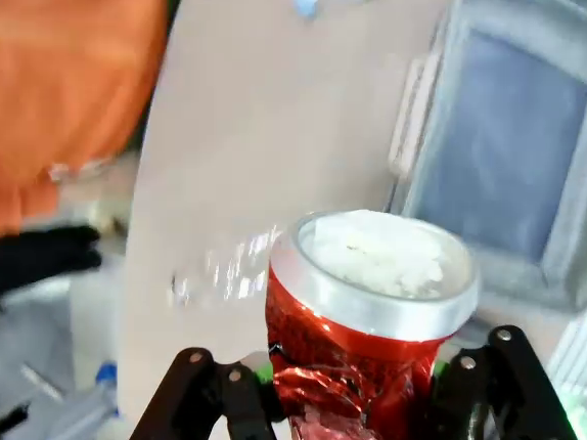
(1) dist the crushed red metal can located at (363, 320) to the point at (291, 154)?
Solution: 33.7 cm
(2) the depth at the crushed red metal can located at (363, 320)?
Solution: The camera is 9.4 cm from the crushed red metal can located at (363, 320).
(3) Compare the depth of the point at (192, 379) and the point at (205, 181); which is closer to the camera?
Solution: The point at (192, 379), by the look of it.
